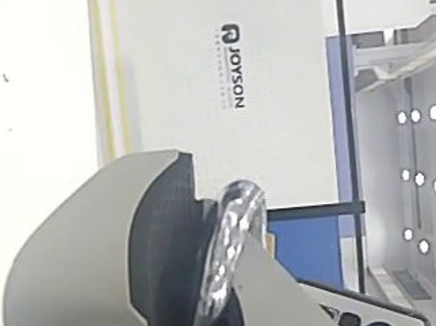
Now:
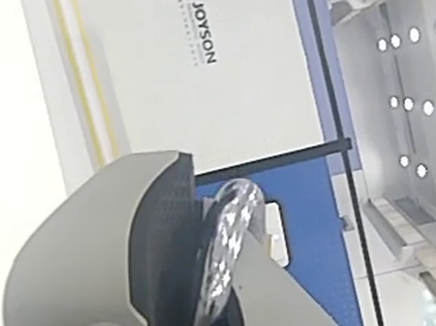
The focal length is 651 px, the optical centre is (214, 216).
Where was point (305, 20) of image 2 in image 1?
[336, 81]
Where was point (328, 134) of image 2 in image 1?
[343, 194]
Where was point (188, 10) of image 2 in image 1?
[224, 53]
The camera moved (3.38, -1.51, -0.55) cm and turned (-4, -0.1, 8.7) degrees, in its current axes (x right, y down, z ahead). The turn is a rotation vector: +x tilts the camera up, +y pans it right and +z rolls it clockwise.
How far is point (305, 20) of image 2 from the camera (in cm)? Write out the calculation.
In image 1: (336, 81)
Lens distortion: small
Without the rotation = (336, 81) rotated by (4, 0.1, -8.7) degrees = (314, 15)
Shift in x = 314 − 305 = 9 px, too small to triangulate
Estimated depth ≈ 277.6 cm
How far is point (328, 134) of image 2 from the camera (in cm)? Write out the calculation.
In image 1: (343, 194)
Lens distortion: small
Without the rotation = (343, 194) rotated by (4, 0.1, -8.7) degrees = (337, 129)
Shift in x = 337 − 328 = 9 px, too small to triangulate
Estimated depth ≈ 283.3 cm
